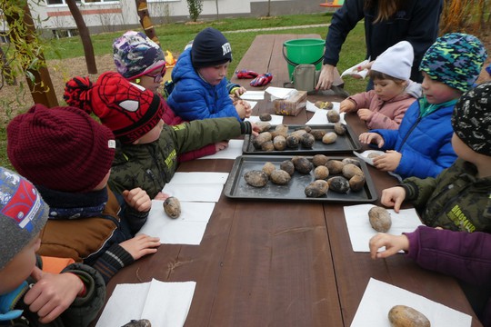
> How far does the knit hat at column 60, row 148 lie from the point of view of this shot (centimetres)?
92.4 cm.
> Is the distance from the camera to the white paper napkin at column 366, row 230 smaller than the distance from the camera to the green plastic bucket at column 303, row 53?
Yes.
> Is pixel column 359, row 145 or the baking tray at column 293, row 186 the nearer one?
The baking tray at column 293, row 186.
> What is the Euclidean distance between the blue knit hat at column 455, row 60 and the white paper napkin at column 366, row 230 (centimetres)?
57.8 cm.
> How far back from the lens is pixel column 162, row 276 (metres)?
0.988 m.
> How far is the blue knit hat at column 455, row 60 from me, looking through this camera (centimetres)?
124.0 cm.
